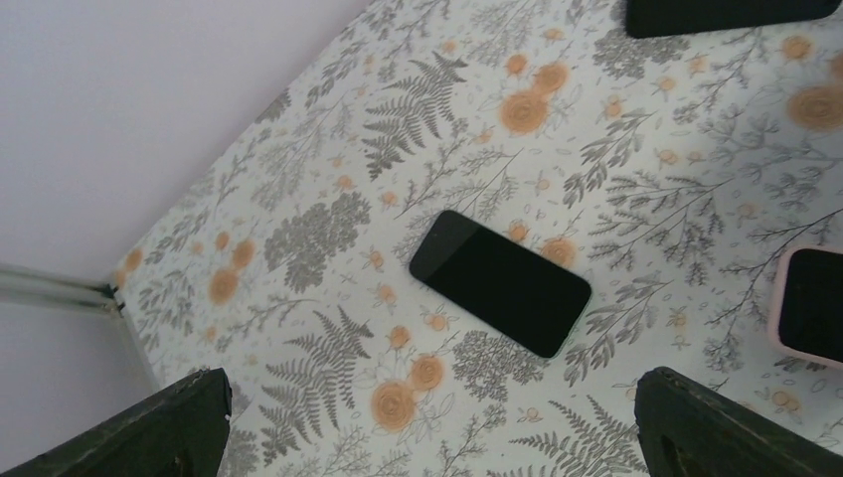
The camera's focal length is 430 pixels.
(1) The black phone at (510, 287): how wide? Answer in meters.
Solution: 0.068 m
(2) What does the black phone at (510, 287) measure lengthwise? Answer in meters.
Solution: 0.146 m
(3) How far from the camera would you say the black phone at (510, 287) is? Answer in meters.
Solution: 0.353 m
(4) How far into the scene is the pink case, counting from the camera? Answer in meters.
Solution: 0.290 m
